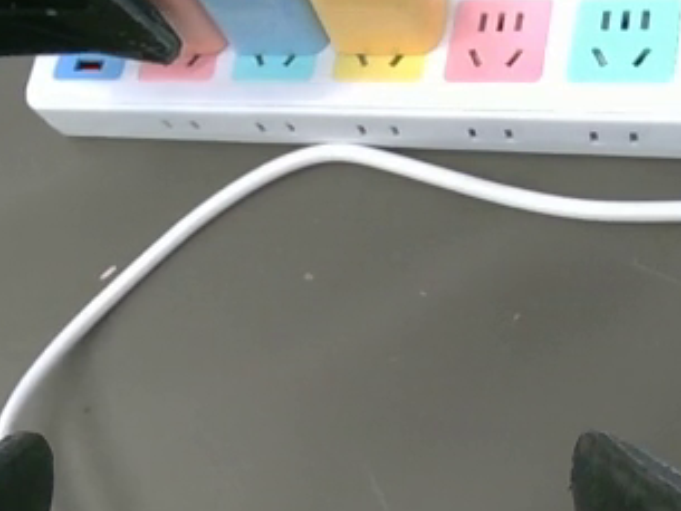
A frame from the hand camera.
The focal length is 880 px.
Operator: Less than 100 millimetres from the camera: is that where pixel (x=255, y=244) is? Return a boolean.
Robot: False
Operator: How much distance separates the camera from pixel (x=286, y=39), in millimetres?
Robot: ~326 millimetres
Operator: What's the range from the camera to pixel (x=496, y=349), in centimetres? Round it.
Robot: ~30 centimetres
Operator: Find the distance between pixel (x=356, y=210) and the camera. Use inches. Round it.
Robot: ~13 inches
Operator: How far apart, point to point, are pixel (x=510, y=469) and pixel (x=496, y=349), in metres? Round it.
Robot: ~0.04 metres
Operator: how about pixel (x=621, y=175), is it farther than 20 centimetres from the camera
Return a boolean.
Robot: True
